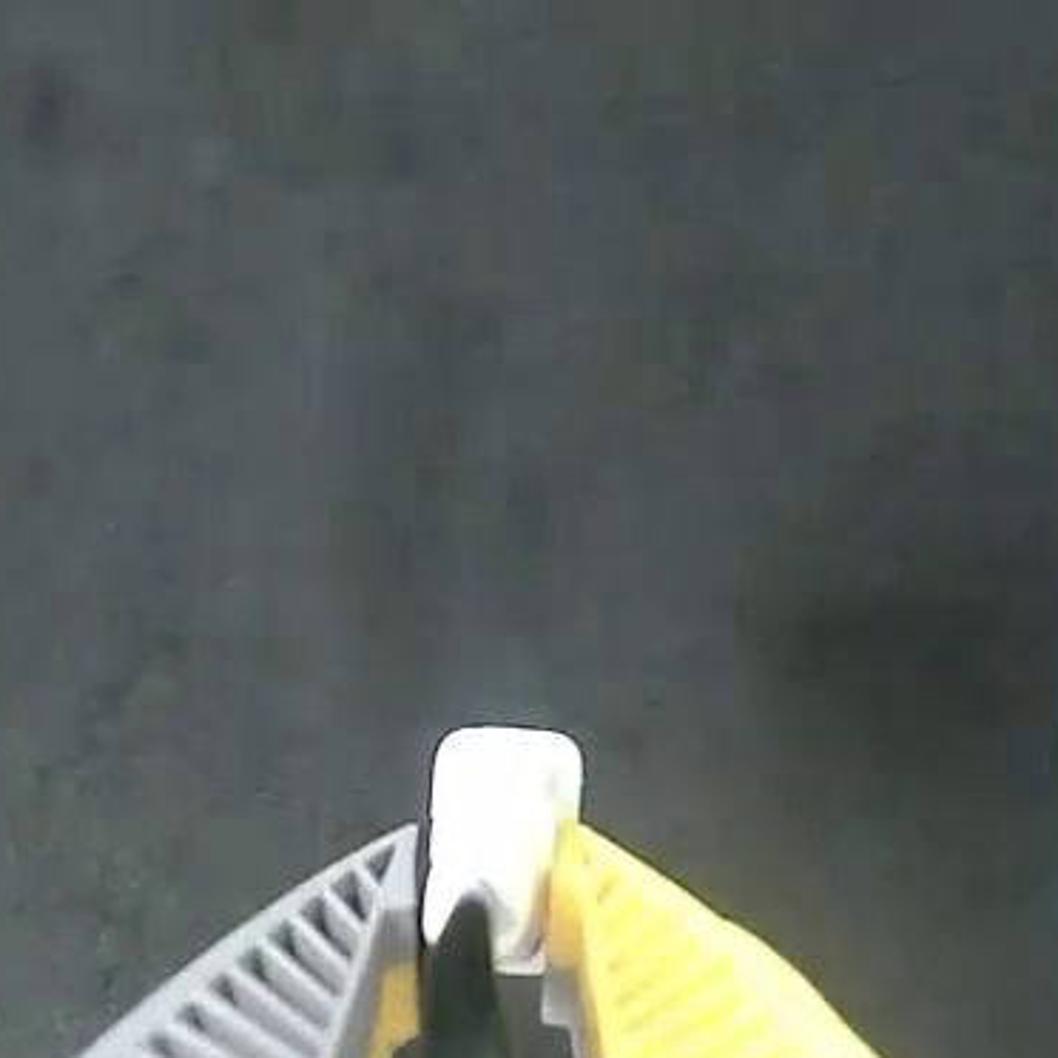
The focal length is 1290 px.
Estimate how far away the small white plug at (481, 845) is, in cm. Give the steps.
True size ≈ 1.3 cm
Edges: (428, 840), (553, 854)
Size in the image = √((553 − 428)² + (854 − 840)²) = 126 px
Depth = focal length × true size / size in the image = 1290 × 1.3 / 126 = 13.3 cm
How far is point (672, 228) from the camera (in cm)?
21.3
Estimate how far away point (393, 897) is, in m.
0.120
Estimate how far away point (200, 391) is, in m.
0.221
